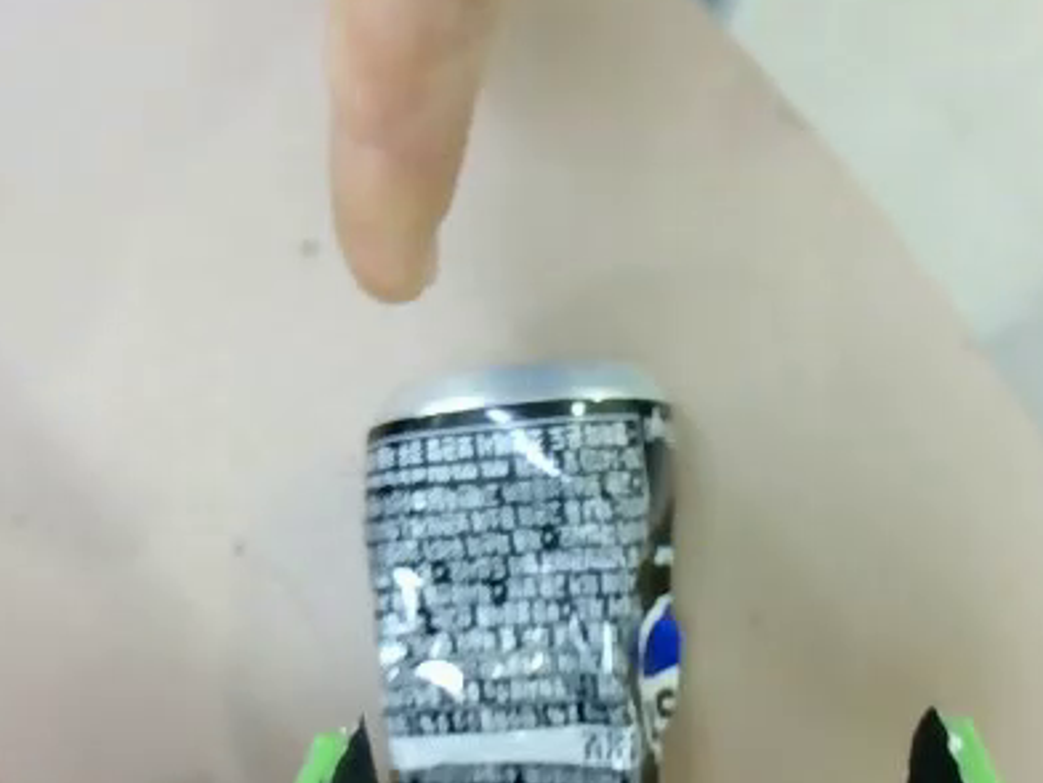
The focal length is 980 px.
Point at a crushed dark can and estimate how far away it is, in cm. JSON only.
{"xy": [517, 685], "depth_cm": 13.8}
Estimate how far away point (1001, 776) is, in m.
0.188
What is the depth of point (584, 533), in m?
0.138
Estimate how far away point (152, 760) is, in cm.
18.9
